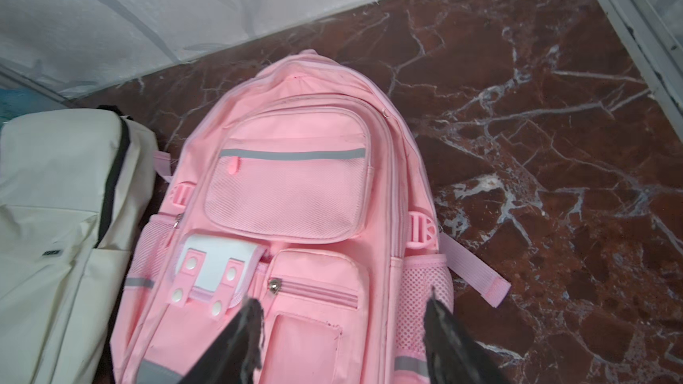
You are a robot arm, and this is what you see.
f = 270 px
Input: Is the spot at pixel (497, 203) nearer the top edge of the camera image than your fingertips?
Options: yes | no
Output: yes
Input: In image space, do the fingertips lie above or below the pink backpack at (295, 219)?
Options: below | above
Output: below
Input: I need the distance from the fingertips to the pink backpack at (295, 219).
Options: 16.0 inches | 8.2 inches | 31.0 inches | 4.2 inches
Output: 8.2 inches
